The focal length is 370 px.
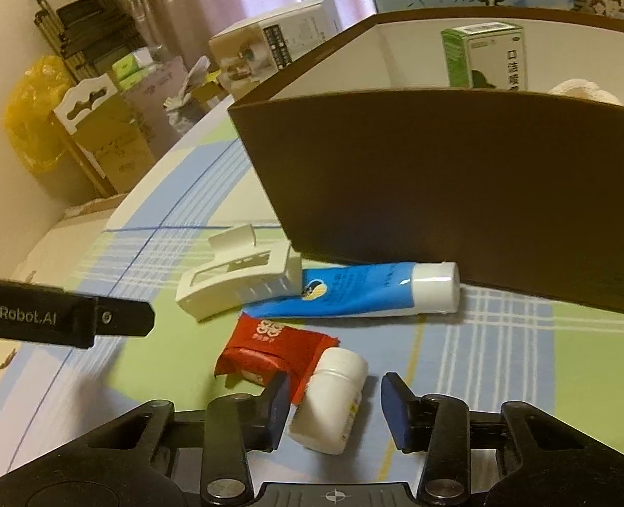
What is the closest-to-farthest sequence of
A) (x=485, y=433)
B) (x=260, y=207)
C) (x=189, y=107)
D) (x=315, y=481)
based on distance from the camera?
(x=485, y=433)
(x=315, y=481)
(x=260, y=207)
(x=189, y=107)

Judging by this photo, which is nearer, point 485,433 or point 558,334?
point 485,433

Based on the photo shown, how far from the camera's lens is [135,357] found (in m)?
0.251

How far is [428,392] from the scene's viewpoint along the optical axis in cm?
16.9

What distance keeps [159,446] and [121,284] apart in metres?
0.303

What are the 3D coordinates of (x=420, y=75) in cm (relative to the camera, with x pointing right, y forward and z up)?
(11.2, 35.7, 19.3)

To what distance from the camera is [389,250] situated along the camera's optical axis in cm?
22.0

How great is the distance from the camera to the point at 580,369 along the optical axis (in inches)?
5.71

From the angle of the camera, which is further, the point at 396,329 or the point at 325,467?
the point at 396,329

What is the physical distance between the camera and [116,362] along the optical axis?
255mm

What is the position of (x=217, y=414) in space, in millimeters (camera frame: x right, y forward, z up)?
(-24, 84, -39)

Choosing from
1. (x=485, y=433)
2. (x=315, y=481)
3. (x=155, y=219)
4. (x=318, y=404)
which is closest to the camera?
(x=485, y=433)

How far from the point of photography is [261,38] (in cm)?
47.7

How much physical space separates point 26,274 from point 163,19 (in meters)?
1.317

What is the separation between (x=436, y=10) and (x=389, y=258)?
0.869ft

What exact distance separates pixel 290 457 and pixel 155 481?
0.129 meters

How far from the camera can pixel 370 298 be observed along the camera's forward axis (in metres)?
0.201

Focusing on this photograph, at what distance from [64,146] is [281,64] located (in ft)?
3.925

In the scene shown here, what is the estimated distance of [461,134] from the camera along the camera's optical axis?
0.143 m

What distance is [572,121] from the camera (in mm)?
110

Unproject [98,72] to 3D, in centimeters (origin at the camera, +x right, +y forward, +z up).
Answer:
(-102.0, 142.2, 88.5)

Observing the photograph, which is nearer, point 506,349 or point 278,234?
point 506,349

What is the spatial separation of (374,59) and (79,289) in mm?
393
